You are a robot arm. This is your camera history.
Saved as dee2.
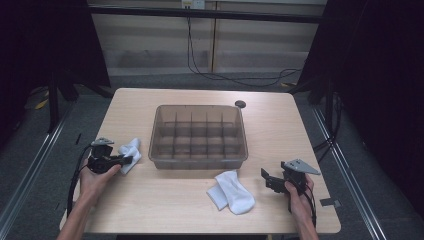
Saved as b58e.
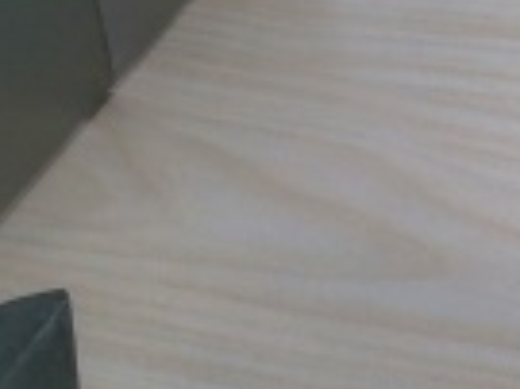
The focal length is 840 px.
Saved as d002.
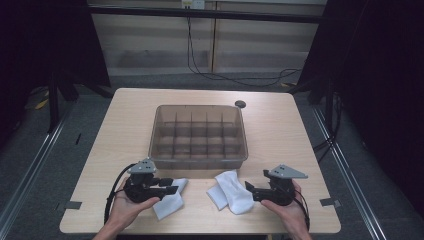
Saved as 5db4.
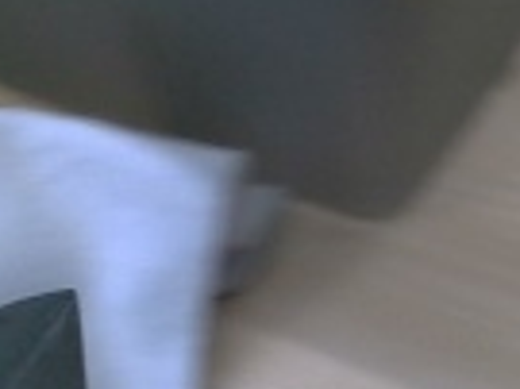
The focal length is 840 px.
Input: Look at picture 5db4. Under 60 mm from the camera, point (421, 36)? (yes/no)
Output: no
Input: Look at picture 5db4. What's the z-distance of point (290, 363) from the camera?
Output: 163 mm
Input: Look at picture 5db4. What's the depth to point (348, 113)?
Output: 159 mm
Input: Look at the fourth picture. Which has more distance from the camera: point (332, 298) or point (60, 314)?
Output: point (332, 298)
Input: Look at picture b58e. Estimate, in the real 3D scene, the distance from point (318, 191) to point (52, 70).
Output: 61 mm
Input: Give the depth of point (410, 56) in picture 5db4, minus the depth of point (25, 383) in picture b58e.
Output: 69 mm
